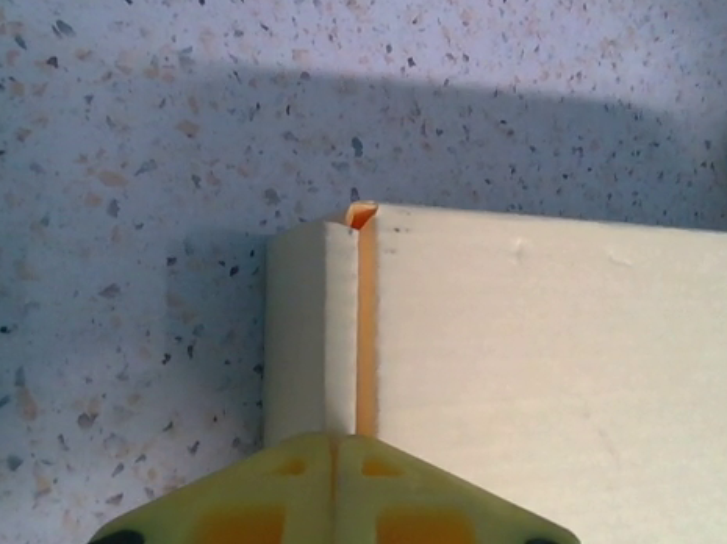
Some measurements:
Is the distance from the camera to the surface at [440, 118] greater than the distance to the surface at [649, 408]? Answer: Yes
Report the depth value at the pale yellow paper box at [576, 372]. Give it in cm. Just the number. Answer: 12.1
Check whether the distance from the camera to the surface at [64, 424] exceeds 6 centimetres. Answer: Yes
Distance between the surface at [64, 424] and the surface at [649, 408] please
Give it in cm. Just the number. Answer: 11.5
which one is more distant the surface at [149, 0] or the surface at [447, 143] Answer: surface at [447, 143]
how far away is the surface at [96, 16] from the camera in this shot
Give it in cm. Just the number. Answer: 11.1
